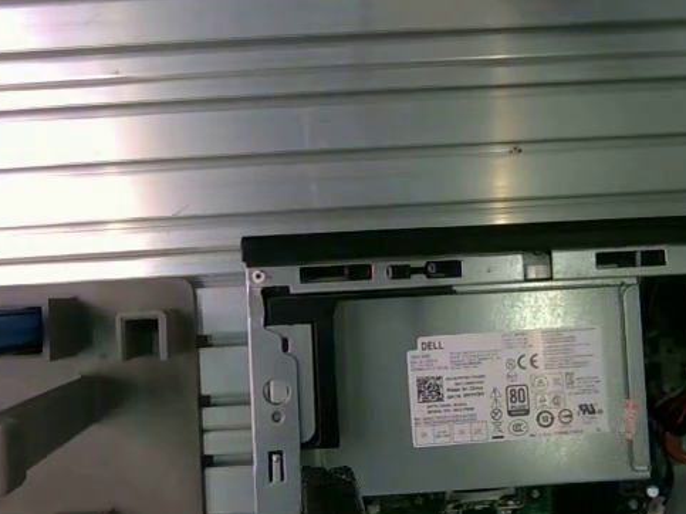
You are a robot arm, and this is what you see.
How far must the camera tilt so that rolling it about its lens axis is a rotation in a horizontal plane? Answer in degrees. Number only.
6

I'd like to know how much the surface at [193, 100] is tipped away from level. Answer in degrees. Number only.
0

